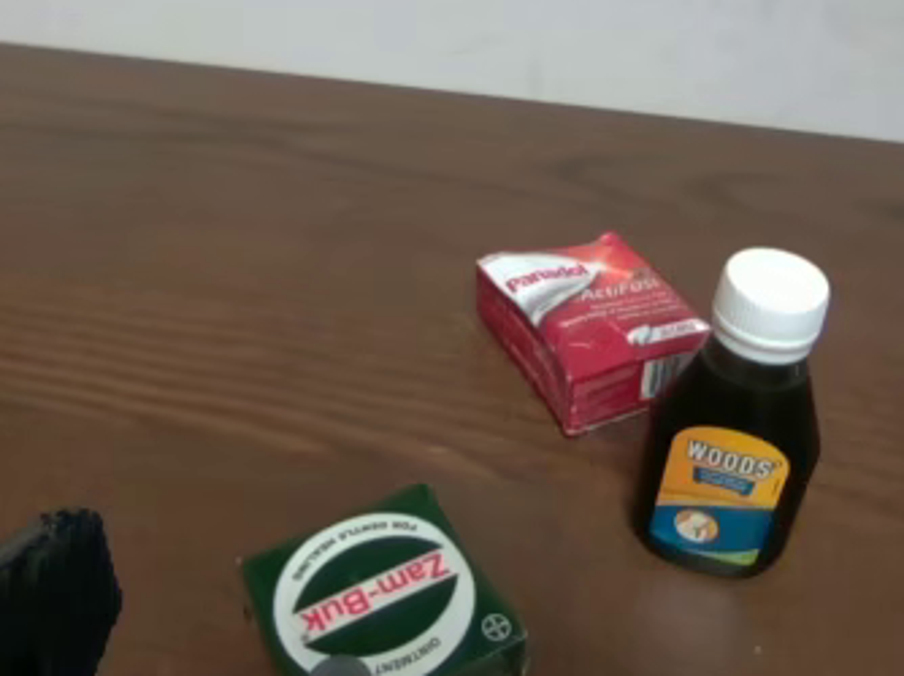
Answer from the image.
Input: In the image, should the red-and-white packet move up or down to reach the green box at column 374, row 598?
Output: down
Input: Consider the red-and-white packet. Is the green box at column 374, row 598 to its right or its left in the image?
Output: left
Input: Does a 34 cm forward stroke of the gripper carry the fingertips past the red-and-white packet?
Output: yes
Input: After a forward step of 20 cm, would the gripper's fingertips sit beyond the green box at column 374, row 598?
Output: yes
